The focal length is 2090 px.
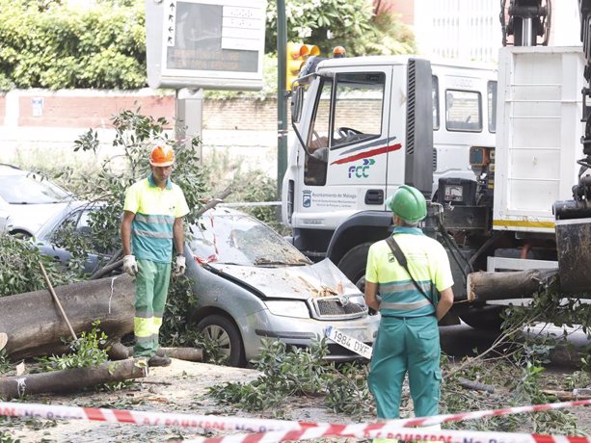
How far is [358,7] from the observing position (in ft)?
177

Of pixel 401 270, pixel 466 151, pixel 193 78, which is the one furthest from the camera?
pixel 193 78

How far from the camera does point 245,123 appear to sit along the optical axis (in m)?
50.3

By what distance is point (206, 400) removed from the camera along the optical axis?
15490mm

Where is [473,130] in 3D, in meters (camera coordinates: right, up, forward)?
(1.87, 0.96, 21.89)

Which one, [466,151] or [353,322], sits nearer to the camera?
[353,322]

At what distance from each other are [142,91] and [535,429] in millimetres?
39784

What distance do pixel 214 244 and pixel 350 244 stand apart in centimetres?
214

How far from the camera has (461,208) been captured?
788 inches

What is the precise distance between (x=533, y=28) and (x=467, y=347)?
138 inches

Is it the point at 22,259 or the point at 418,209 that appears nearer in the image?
the point at 418,209

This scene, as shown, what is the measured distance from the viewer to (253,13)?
34.2 meters

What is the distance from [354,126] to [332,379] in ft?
21.1

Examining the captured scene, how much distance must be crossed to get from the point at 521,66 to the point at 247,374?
3.91 metres

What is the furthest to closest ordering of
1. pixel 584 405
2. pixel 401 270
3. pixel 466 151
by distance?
pixel 466 151, pixel 584 405, pixel 401 270

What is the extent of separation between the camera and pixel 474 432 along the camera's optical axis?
931 centimetres

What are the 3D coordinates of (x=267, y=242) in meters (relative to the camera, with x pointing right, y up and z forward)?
(-0.27, -0.20, 19.95)

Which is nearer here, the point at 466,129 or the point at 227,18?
the point at 466,129

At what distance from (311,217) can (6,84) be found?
36.3 meters

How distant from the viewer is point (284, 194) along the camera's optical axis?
22910mm

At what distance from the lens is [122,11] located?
184 ft

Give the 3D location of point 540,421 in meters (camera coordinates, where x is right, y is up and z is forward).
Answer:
(1.63, -1.33, 13.86)

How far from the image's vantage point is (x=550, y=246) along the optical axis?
62.0ft
